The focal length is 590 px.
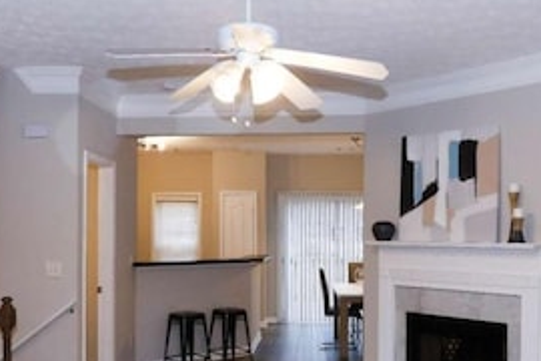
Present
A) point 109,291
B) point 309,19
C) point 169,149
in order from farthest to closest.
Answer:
1. point 169,149
2. point 109,291
3. point 309,19

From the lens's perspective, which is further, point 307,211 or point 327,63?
point 307,211

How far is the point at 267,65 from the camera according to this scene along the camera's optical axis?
2.62 meters

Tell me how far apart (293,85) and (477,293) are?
8.93ft

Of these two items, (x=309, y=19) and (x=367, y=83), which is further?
(x=367, y=83)

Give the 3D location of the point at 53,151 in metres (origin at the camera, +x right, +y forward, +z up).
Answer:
(-1.72, 4.83, 0.22)

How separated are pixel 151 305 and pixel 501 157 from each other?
382 cm

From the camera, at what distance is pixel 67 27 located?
3.82 metres

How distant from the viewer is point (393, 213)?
5215 millimetres

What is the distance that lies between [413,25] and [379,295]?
256 centimetres

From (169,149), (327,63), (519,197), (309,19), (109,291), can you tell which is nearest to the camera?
(327,63)

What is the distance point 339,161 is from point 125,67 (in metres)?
5.37

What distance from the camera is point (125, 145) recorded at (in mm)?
5963

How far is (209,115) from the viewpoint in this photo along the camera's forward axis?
575cm

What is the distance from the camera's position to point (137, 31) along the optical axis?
3.85m

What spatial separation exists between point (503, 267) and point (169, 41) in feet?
9.60

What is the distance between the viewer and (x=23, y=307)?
472 cm

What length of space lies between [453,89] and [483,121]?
1.23ft

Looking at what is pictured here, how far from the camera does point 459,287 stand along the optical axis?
467 cm

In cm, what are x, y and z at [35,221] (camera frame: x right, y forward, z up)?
(-186, 478, -34)

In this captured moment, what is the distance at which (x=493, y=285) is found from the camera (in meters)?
4.46

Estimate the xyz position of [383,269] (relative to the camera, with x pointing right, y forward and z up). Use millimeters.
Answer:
(1013, 5203, -803)

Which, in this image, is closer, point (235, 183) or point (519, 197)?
point (519, 197)
